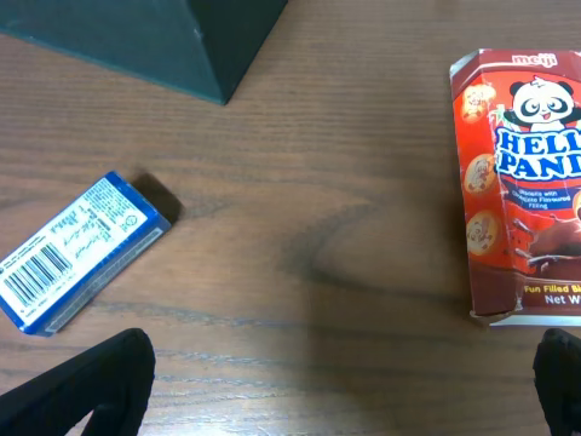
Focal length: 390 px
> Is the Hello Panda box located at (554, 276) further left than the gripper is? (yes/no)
No
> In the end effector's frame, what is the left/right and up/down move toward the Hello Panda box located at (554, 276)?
3.6 inches right, 0.9 inches down
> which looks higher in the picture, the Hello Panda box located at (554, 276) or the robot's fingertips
The Hello Panda box located at (554, 276)
